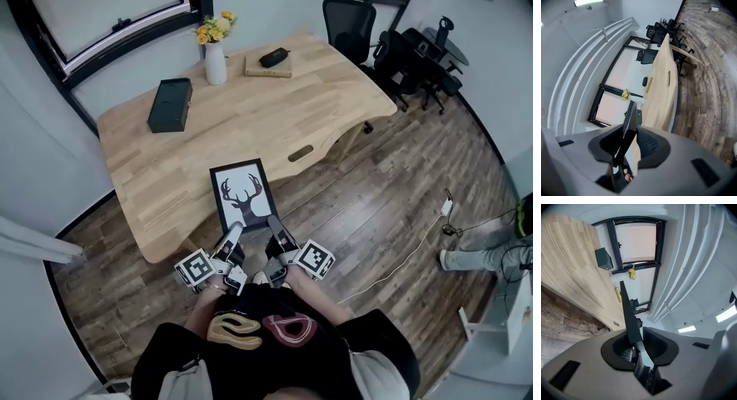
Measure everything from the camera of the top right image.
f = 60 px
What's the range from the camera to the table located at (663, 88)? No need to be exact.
about 0.38 meters
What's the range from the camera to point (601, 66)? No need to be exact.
about 1.09 meters
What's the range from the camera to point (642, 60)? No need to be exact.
about 1.27 meters
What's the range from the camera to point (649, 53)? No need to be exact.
about 1.24 meters
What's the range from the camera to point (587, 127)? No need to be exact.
about 0.79 meters
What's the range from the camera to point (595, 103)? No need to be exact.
about 1.13 meters
